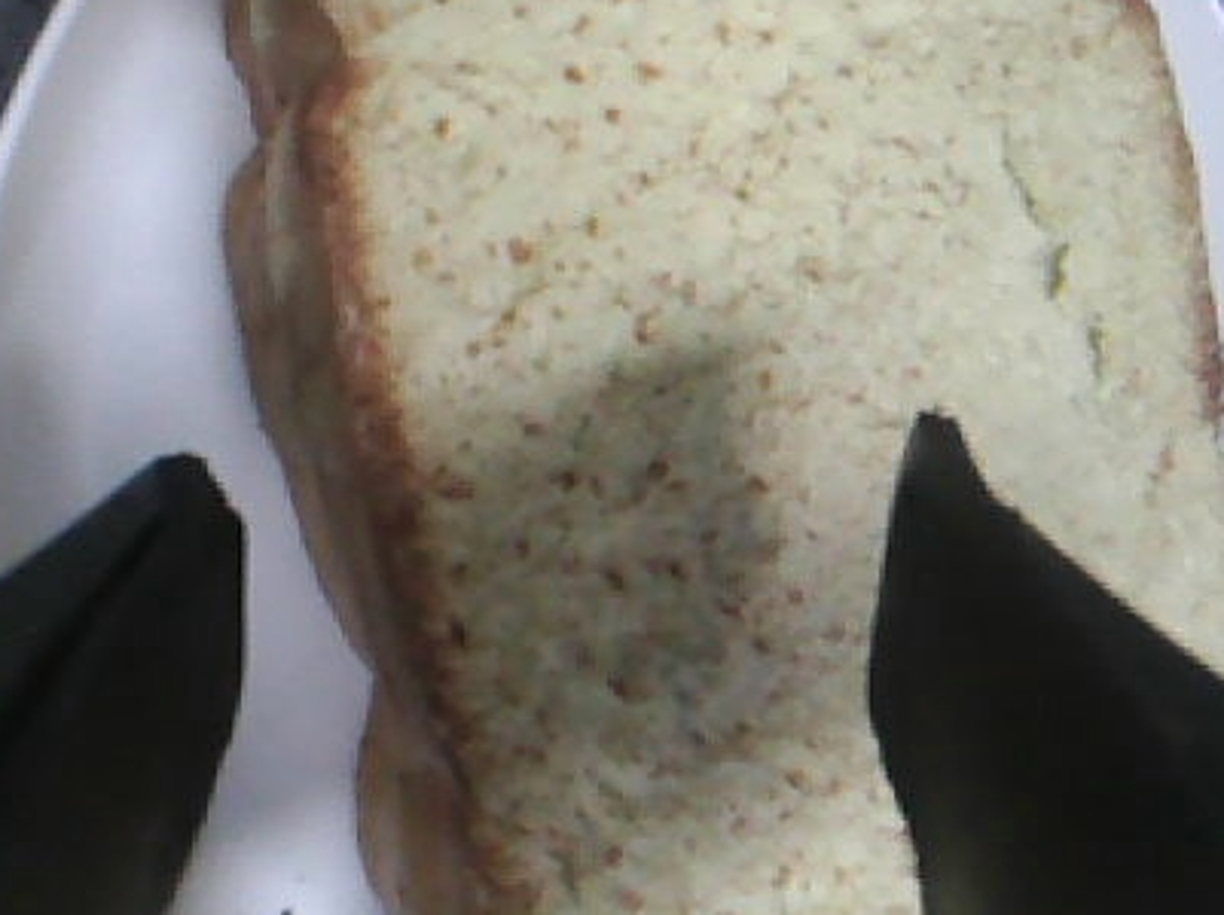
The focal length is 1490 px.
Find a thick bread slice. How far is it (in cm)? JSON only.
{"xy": [703, 68], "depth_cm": 15.4}
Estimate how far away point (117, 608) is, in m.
0.093
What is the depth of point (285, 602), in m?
0.165
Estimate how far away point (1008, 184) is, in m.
0.169
